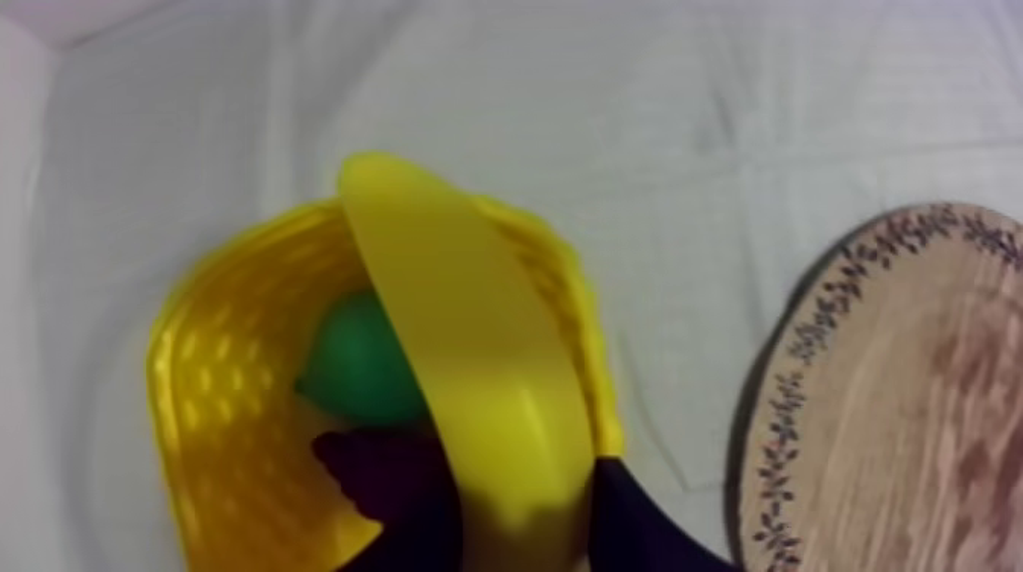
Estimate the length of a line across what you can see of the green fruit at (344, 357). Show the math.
Real span: about 5.7 cm
Endpoints: (325, 315), (375, 425)
Apparent span = sqrt((375 - 325)^2 + (425 - 315)^2) = 121 px
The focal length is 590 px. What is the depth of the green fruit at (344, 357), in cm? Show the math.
Depth = focal length * real span / apparent span = 590 * 5.7 / 121 = 27.8 cm
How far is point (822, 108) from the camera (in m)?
0.32
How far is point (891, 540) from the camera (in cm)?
28.3
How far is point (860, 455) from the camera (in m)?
0.29
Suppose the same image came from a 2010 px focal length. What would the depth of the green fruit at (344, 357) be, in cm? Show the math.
Depth = focal length * real span / apparent span = 2010 * 5.7 / 121 = 94.7 cm
